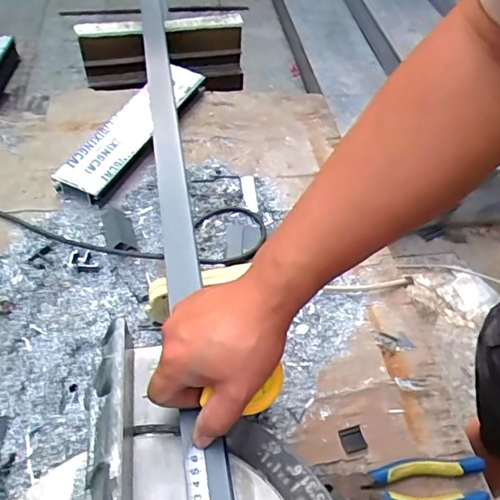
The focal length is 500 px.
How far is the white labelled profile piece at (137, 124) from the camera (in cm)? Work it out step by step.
Edges: (73, 189), (192, 71)
Real size ≈ 27.9 cm
Size in pixels = sqrt((192 - 73)^2 + (189 - 71)^2) = 168 px
Distance from the camera = focal length * real size / size in pixels = 500 * 27.9 / 168 = 83.0 cm
